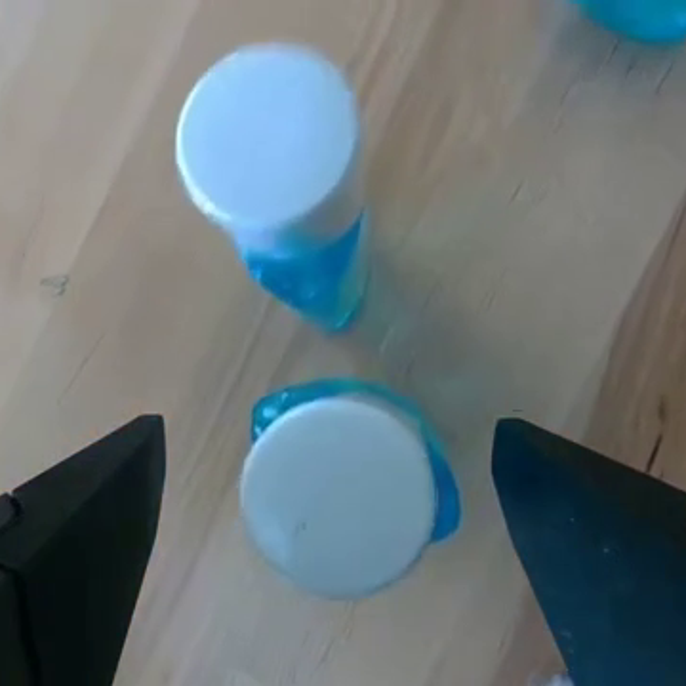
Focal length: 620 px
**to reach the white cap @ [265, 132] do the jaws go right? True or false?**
false

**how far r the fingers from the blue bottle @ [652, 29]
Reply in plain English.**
Straight-line range from the fingertips to the blue bottle @ [652, 29]: 0.130 meters.

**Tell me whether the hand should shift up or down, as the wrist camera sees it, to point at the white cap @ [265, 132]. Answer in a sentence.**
In the wrist camera image, pointing straight at the white cap @ [265, 132] requires the gripper to move up.

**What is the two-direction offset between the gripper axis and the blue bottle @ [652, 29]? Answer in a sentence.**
To line the gripper up with the blue bottle @ [652, 29] in its own frame, it should move 0.080 meters right and 0.078 meters up.

